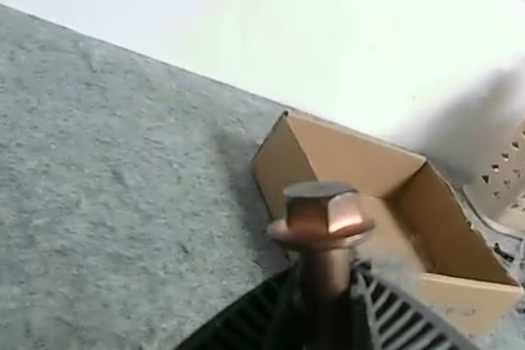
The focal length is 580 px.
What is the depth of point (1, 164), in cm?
28.3
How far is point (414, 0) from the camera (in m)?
0.543
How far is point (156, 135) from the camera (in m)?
0.381
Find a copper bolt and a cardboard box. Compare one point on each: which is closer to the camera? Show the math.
Copper bolt: pixel (325, 223), depth: about 11.9 cm
Cardboard box: pixel (425, 233), depth: about 48.5 cm
Depths: 11.9 < 48.5
Closer: copper bolt
